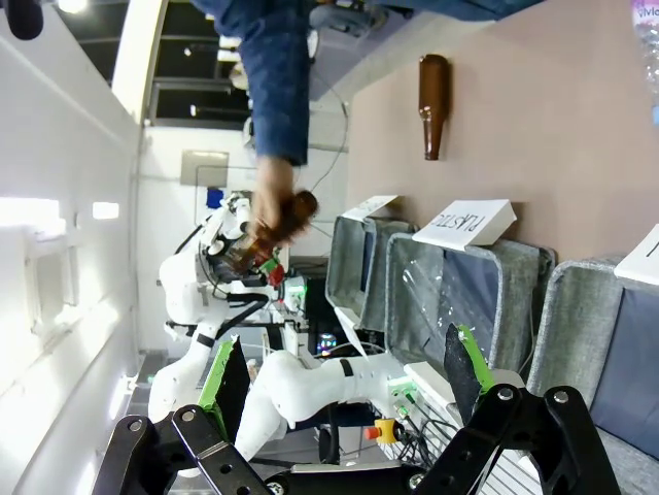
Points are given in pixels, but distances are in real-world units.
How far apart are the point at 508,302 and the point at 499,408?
0.940 ft

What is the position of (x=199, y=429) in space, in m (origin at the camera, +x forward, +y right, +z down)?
(0.091, -0.033, 0.046)

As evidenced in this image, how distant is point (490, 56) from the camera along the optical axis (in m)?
0.47

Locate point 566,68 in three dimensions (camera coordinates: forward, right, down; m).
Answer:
(0.325, 0.279, -0.216)

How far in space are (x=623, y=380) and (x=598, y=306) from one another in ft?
0.27

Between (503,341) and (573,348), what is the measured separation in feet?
0.25

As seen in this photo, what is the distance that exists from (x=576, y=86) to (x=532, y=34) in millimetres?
106

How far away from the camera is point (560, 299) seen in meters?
0.28

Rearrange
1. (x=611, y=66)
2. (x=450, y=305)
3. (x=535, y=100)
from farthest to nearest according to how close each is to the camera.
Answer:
(x=450, y=305) → (x=535, y=100) → (x=611, y=66)

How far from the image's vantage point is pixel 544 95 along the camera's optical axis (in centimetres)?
37.6

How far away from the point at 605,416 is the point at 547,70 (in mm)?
399

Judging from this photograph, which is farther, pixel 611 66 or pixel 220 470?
pixel 611 66

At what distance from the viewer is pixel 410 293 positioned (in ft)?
2.01

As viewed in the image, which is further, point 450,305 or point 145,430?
point 450,305

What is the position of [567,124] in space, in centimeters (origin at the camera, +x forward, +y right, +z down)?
(34.6, 28.0, -15.2)

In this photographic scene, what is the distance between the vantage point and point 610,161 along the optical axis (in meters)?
0.29

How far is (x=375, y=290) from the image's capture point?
25.97 inches

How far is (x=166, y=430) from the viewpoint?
0.313 feet

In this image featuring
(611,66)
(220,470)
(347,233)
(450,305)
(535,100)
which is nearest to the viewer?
(220,470)

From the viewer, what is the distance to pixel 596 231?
31.6cm

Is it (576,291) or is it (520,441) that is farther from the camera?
(576,291)

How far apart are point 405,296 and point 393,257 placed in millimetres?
76

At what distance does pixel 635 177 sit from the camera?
0.26 metres
